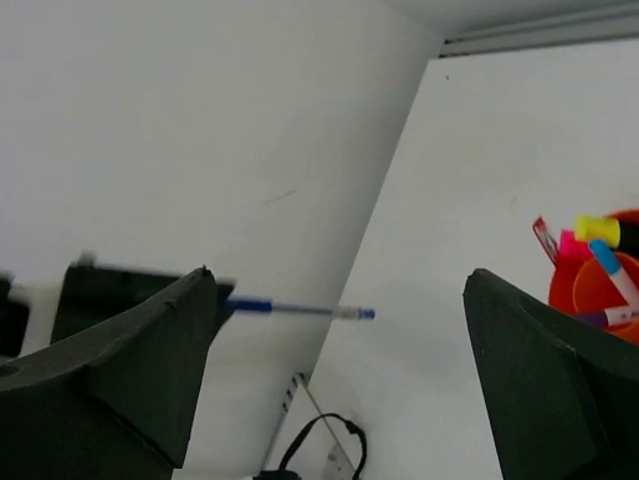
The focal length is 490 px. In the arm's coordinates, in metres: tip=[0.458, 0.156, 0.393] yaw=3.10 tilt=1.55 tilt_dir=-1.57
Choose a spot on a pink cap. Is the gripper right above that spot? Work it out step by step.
Pink cap: at (571, 249)
Where the gripper would land: right of the image
Gap right in the image ≈ -0.086 m
Gap up in the image ≈ 0.157 m
Image right, in the arm's axes = (cos(yaw), sin(yaw)) = (cos(3.10), sin(3.10)) = (-0.999, 0.042)
Image up, in the arm's axes = (-sin(yaw), cos(yaw)) = (-0.042, -0.999)
Move = gap right * image right + gap up * image up = -0.086 * (-0.999, 0.042) + 0.157 * (-0.042, -0.999) = (0.079, -0.160) m
New position = tip + move = (0.458, 0.156) + (0.079, -0.160) = (0.537, -0.004) m
Distance to move = sqrt(0.079^2 + (-0.160)^2) = 0.178 m
Lined up (within 0.02 m)? 0.178 >= 0.02, so no
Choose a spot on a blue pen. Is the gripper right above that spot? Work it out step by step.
Blue pen: at (239, 302)
Where the gripper would land: right of the image
Gap right in the image ≈ -0.179 m
Gap up in the image ≈ 0.078 m
Image right, in the arm's axes = (cos(yaw), sin(yaw)) = (cos(3.10), sin(3.10)) = (-0.999, 0.042)
Image up, in the arm's axes = (-sin(yaw), cos(yaw)) = (-0.042, -0.999)
Move = gap right * image right + gap up * image up = -0.179 * (-0.999, 0.042) + 0.078 * (-0.042, -0.999) = (0.176, -0.085) m
New position = tip + move = (0.458, 0.156) + (0.176, -0.085) = (0.634, 0.071) m
Distance to move = sqrt(0.176^2 + (-0.085)^2) = 0.195 m
Lined up (within 0.02 m)? 0.195 >= 0.02, so no
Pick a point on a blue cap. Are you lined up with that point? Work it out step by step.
Blue cap: at (607, 259)
Where the gripper would land: right of the image
Gap right in the image ≈ -0.050 m
Gap up in the image ≈ 0.122 m
Image right, in the arm's axes = (cos(yaw), sin(yaw)) = (cos(3.10), sin(3.10)) = (-0.999, 0.042)
Image up, in the arm's axes = (-sin(yaw), cos(yaw)) = (-0.042, -0.999)
Move = gap right * image right + gap up * image up = -0.050 * (-0.999, 0.042) + 0.122 * (-0.042, -0.999) = (0.045, -0.124) m
New position = tip + move = (0.458, 0.156) + (0.045, -0.124) = (0.503, 0.032) m
Distance to move = sqrt(0.045^2 + (-0.124)^2) = 0.132 m
Lined up (within 0.02 m)? 0.132 >= 0.02, so no
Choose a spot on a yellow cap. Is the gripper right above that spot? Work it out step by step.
Yellow cap: at (591, 228)
Where the gripper would land: right of the image
Gap right in the image ≈ -0.059 m
Gap up in the image ≈ 0.160 m
Image right, in the arm's axes = (cos(yaw), sin(yaw)) = (cos(3.10), sin(3.10)) = (-0.999, 0.042)
Image up, in the arm's axes = (-sin(yaw), cos(yaw)) = (-0.042, -0.999)
Move = gap right * image right + gap up * image up = -0.059 * (-0.999, 0.042) + 0.160 * (-0.042, -0.999) = (0.052, -0.162) m
New position = tip + move = (0.458, 0.156) + (0.052, -0.162) = (0.510, -0.006) m
Distance to move = sqrt(0.052^2 + (-0.162)^2) = 0.170 m
Lined up (within 0.02 m)? 0.170 >= 0.02, so no
